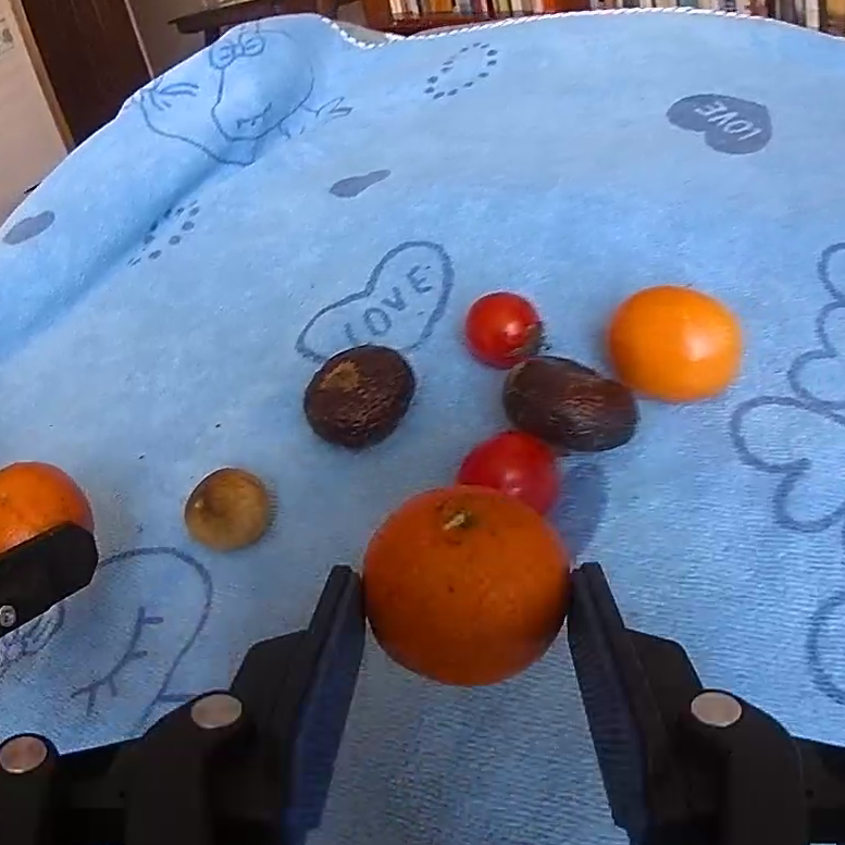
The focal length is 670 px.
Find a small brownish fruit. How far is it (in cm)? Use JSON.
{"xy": [360, 394], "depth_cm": 21.1}
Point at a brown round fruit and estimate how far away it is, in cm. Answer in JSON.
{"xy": [227, 511], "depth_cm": 19.1}
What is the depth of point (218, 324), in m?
0.295
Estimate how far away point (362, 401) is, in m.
0.210
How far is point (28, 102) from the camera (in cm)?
265.5
